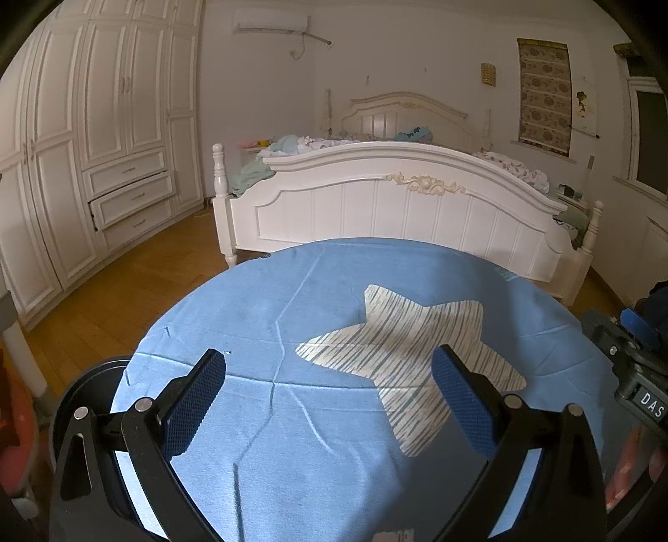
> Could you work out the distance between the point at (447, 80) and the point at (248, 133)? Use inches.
92.6 in
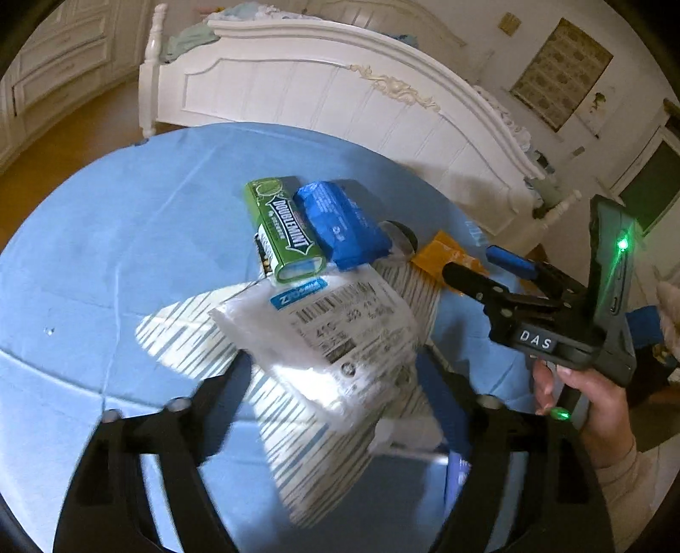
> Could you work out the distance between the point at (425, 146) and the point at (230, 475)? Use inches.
39.9 in
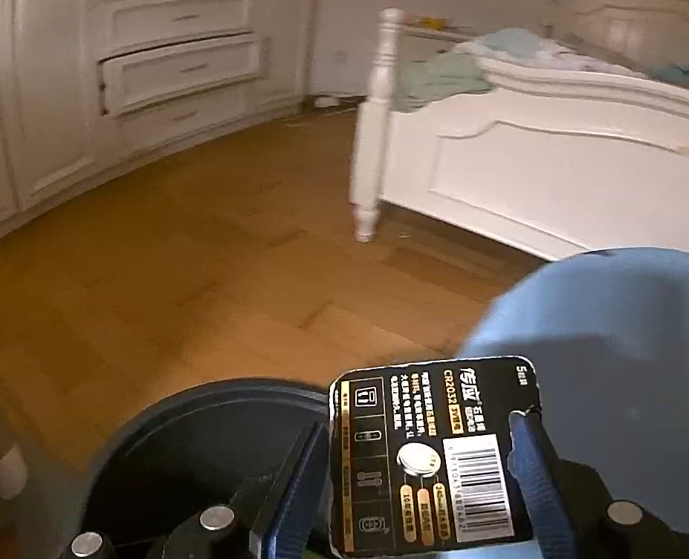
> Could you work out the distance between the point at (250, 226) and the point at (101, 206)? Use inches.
25.1 in
